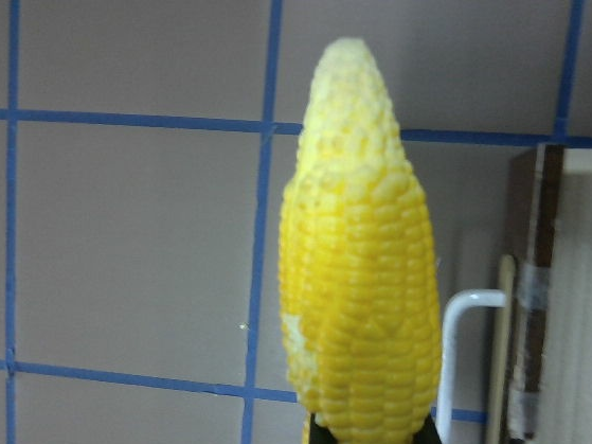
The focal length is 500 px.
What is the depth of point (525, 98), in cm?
39.4
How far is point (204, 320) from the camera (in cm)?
45.6
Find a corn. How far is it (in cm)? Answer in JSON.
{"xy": [359, 291], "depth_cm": 11.9}
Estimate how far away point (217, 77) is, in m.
0.420
